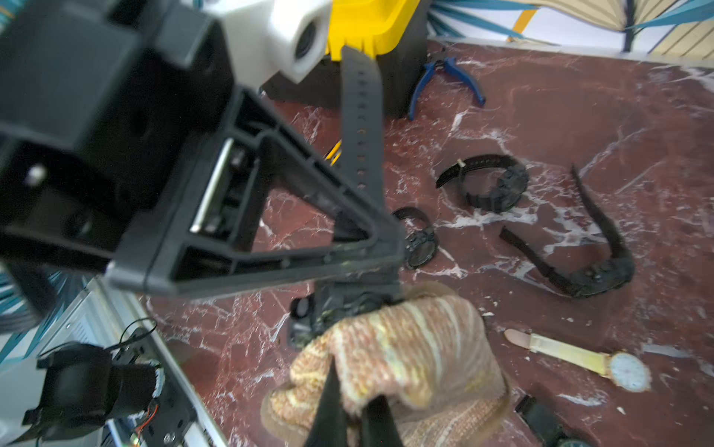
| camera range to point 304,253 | 84 millimetres |
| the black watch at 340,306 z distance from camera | 95 millimetres |
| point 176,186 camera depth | 70 millimetres |
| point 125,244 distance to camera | 64 millimetres |
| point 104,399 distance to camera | 303 millimetres |
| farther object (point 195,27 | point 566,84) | point 566,84 |
